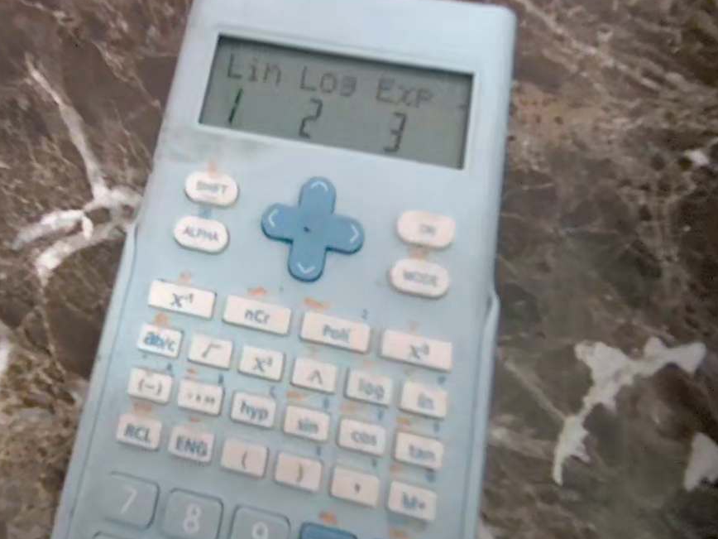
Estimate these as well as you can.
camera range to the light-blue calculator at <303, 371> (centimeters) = 11
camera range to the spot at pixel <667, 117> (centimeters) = 16
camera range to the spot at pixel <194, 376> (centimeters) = 11
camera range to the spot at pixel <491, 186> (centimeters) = 13
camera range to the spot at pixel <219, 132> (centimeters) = 12
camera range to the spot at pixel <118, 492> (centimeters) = 10
